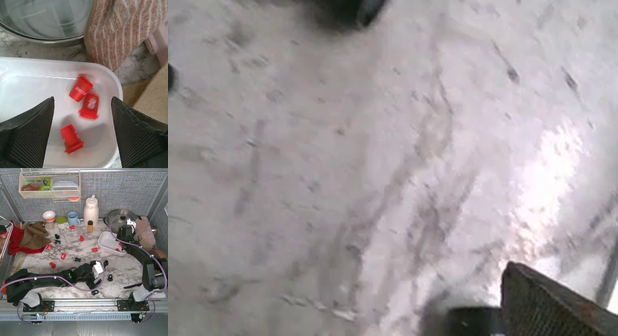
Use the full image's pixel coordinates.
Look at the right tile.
the spot at (245,56) z-depth: 23.6cm
depth of the spot at (430,20): 25.1cm
estimated depth of the spot at (186,2): 23.5cm
the spot at (319,83) z distance from camera: 24.0cm
spatial distance the spot at (301,189) to the spot at (319,83): 4.0cm
the spot at (476,146) observed depth: 24.7cm
the spot at (301,189) z-depth: 23.3cm
